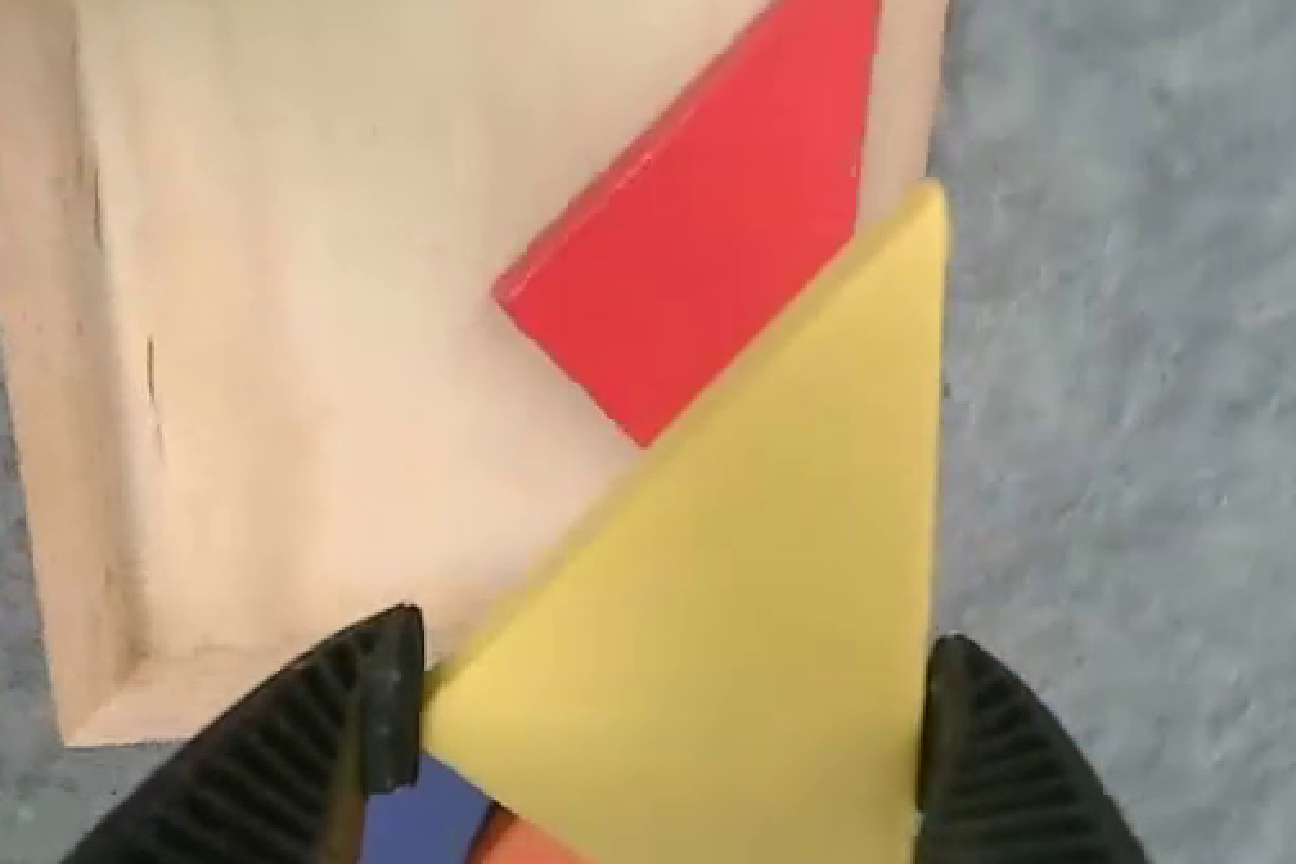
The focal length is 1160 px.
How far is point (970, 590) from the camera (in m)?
0.208
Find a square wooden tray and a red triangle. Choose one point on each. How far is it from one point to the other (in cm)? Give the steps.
Square wooden tray: at (271, 312), depth ~ 15.9 cm
Red triangle: at (721, 235), depth ~ 16.4 cm
Difference in the image plane ~ 6.3 cm
Depth difference = 16.4 - 15.9 = 0.5 cm
Distance = sqrt(difference in the image plane**2 + depth difference**2) = sqrt(6.3**2 + 0.5**2) = 6.3 cm
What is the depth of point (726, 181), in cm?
16.2
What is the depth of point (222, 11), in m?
0.144
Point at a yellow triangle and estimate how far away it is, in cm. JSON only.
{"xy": [734, 700], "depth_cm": 11.2}
